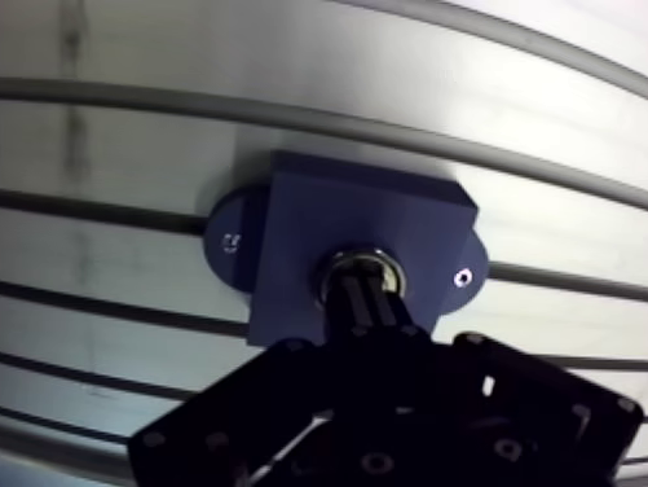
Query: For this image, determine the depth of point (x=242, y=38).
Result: Close to 16.2 cm.
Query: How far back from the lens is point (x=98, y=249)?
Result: 19.9 cm, roughly.
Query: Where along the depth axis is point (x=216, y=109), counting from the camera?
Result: 17.9 cm, roughly.
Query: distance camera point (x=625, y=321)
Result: 23.9 cm.
